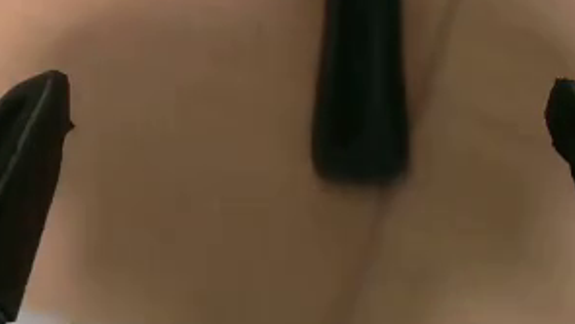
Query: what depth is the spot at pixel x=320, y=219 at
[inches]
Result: about 5.9 in
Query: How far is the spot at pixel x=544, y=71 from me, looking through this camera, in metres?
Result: about 0.158 m
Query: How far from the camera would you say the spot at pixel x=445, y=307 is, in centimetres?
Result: about 15.2 cm
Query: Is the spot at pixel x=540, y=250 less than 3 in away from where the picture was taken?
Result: no
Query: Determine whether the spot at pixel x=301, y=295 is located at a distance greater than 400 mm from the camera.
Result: no
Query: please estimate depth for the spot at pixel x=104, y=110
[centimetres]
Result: about 14.7 cm
